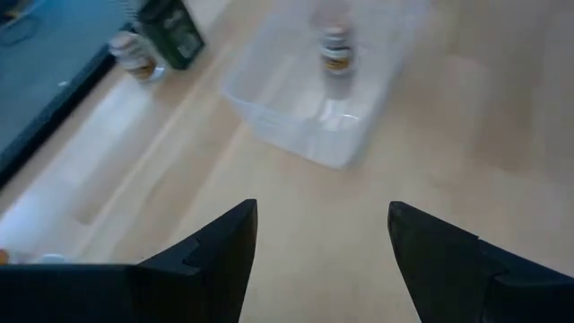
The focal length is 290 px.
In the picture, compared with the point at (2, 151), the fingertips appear lower.
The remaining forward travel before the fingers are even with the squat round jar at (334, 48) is 24.1 cm.
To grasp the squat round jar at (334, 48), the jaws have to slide right.
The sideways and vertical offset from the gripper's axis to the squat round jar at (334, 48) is 3.7 cm to the right and 6.6 cm up.
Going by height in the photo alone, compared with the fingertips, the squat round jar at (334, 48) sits higher.
